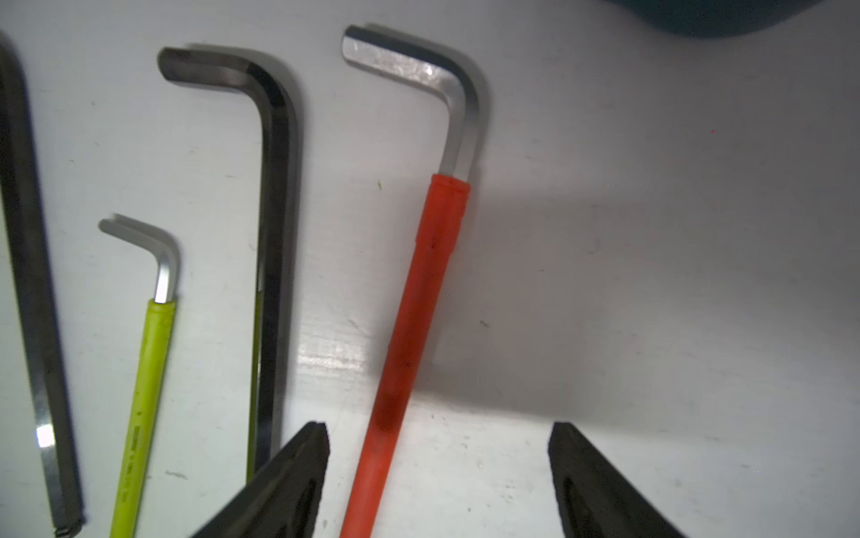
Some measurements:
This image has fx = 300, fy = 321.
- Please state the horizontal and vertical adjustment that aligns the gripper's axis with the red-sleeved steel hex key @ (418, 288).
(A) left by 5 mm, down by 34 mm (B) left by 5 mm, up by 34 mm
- (B)
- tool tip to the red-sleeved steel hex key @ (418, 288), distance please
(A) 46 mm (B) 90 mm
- (A)
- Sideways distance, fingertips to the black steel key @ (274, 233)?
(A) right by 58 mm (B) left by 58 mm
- (B)
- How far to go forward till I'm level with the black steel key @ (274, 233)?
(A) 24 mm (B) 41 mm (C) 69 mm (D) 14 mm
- (B)
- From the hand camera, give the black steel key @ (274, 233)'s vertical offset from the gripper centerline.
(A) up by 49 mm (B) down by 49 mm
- (A)
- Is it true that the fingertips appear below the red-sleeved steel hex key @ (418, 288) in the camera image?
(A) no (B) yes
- (B)
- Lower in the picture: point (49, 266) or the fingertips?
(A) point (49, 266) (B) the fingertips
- (B)
